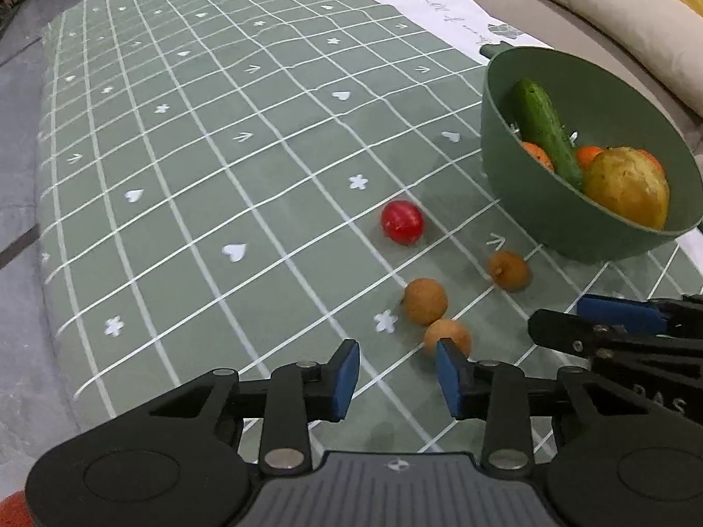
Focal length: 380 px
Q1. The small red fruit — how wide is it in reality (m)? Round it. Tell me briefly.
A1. About 0.03 meters, judging by the image.

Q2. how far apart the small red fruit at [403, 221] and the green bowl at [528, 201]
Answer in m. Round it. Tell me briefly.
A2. About 0.08 meters, straight-line.

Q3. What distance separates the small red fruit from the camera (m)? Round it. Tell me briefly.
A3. That's 0.24 meters.

